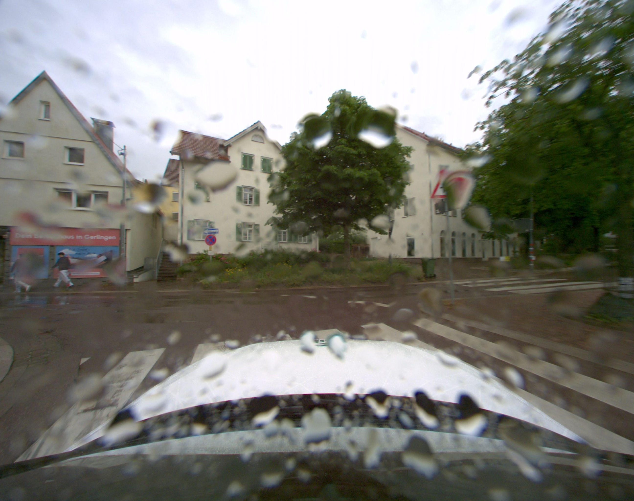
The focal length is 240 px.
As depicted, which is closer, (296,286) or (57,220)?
(296,286)

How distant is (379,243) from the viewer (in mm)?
25442

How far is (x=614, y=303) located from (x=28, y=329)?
39.7 feet

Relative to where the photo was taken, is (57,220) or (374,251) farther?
(374,251)

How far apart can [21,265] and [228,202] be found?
405 inches

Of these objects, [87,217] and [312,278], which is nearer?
[312,278]

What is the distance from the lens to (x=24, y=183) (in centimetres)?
1285

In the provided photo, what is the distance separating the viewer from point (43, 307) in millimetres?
13042

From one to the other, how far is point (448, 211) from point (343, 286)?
55.4 ft

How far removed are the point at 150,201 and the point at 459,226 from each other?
92.2ft

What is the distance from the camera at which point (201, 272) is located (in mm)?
14030

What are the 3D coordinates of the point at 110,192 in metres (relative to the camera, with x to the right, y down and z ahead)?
(-12.44, -3.27, 13.98)

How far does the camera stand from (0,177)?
12.5 meters

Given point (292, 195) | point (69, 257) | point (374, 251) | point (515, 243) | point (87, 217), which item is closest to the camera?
point (292, 195)

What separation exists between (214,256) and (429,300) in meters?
12.6

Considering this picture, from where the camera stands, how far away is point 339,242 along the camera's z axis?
2321 cm

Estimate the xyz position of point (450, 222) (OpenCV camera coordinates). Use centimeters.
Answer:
(1195, -244, 2198)

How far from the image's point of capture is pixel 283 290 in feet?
35.3

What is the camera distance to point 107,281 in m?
13.6

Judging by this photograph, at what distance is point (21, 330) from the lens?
17.1 ft

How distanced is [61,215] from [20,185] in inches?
91.1

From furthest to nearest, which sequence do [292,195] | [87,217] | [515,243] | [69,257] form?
[515,243] → [87,217] → [69,257] → [292,195]

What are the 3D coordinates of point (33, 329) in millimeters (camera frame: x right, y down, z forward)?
(-6512, 1782, 5360)
